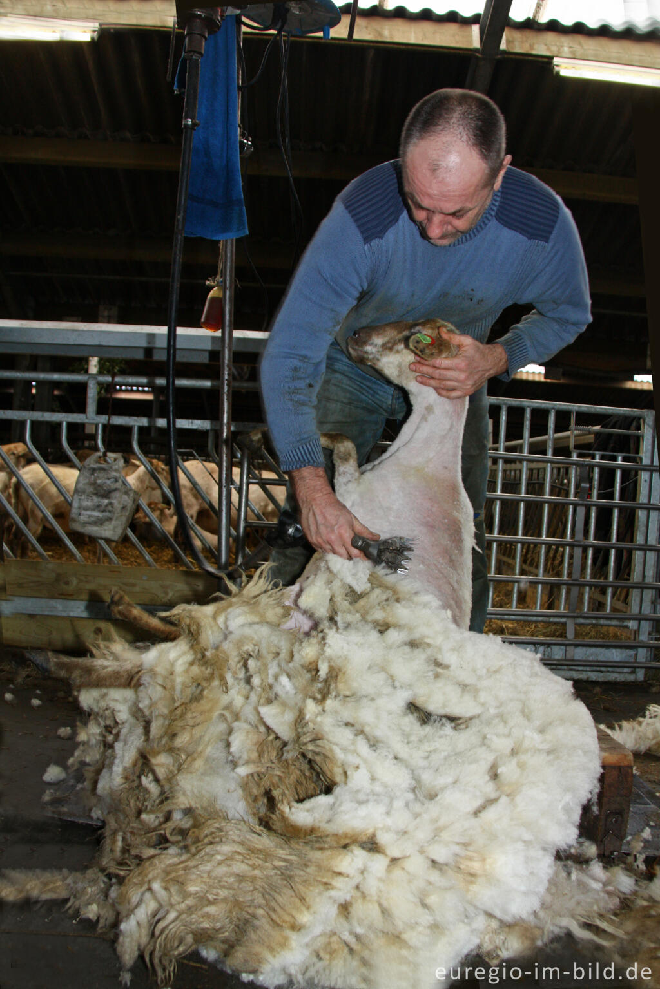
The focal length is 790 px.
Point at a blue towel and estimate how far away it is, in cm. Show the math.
Location: (216, 143)
Edge pixels: (214, 238), (225, 17)
Span in the image = √((225 − 214)² + (238 − 17)²) = 221 px
Actual span ≈ 54.9 cm
Depth = focal length × actual span ÷ span in the image = 790 × 54.9 ÷ 221 = 196.2 cm
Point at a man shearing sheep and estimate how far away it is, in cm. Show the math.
Location: (419, 271)
Edge pixels: (285, 579), (503, 121)
Span in the image = √((503 − 285)² + (579 − 121)²) = 507 px
Actual span ≈ 111.5 cm
Depth = focal length × actual span ÷ span in the image = 790 × 111.5 ÷ 507 = 173.7 cm
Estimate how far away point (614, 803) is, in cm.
150.1
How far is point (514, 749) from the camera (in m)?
1.35
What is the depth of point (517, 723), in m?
1.38
